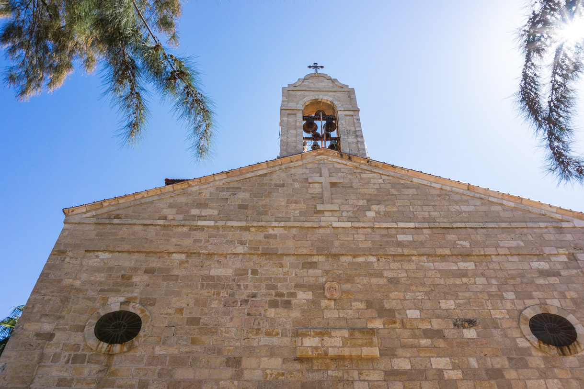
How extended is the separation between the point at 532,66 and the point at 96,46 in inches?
171

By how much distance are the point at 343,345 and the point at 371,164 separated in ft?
13.0

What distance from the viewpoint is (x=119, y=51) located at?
162 inches

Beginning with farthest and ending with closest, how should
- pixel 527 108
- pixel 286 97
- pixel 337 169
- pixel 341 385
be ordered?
pixel 286 97, pixel 337 169, pixel 341 385, pixel 527 108

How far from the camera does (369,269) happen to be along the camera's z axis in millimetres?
7031

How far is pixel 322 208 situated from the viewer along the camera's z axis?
7797mm

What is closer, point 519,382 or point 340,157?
point 519,382

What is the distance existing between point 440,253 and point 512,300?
134 centimetres

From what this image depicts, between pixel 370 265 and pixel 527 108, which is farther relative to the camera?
pixel 370 265

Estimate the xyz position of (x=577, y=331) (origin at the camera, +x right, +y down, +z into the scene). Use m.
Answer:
(4.47, 2.15, 6.29)

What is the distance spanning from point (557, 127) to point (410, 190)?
14.6 feet

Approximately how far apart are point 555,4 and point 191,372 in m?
6.15

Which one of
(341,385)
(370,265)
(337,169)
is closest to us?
(341,385)

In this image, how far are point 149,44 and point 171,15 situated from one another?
0.49 meters

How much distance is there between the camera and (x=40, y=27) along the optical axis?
4.25m

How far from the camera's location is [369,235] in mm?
7461

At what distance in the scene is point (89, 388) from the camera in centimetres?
573

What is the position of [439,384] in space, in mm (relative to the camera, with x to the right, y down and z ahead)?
(2137, 2754, 5824)

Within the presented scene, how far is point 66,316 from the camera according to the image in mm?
6402

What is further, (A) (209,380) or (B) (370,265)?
(B) (370,265)

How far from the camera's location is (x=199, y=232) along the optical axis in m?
7.44

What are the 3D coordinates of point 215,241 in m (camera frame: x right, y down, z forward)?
(-1.40, 0.86, 7.32)

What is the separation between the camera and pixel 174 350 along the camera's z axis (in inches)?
240
